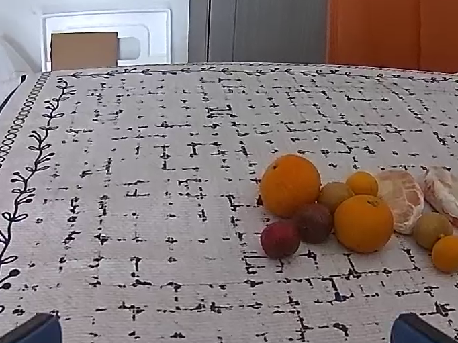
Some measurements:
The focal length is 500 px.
Is the large round orange at <291, 180> narrow enough to fit in the gripper, which opens to 6 cm? Return a boolean.

true

As the frame is displayed, does the large round orange at <291, 180> sit down or up from the small dark red fruit at <280, 237>?

up

